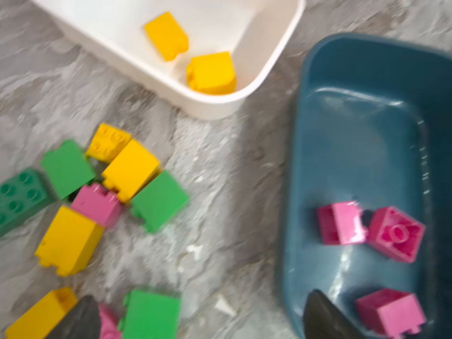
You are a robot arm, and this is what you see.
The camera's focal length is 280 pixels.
A caption banner slides in from one edge of the photo. From which edge, top or bottom, must it come to cover the pink lego @ <390, 311> before the green brick @ <21, 197>?
Bottom.

If a tool must reach the yellow lego @ <26, 333> from the side facing the pink lego @ <390, 311>, is that right or left, from the camera's view?
Right.

If a zoomed-in crop is centered on the pink lego @ <390, 311> and I want it on the yellow lego @ <26, 333> instead, which way do I slide the crop, right or left?
Left.

If the gripper sweeps from the far left of the camera view to the far right, does it pass the green brick @ <21, 197> after or before passing its current position?
Before.

If you convert top-origin pixel y to y-up coordinates using y' = height - y, which has the larger y', the green brick @ <21, 197> or the yellow lego @ <26, 333>?
The green brick.

